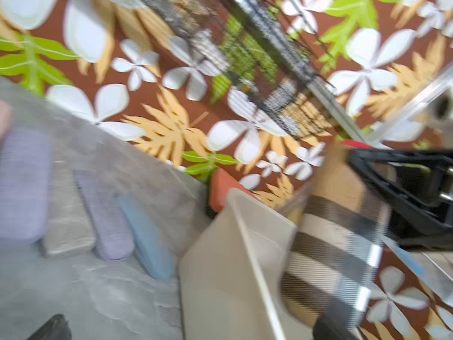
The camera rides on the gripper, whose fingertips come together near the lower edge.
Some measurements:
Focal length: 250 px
The distance from the gripper fingertips to the box at (x=221, y=295) is what in centimetres? Leave out the unit.
26.9
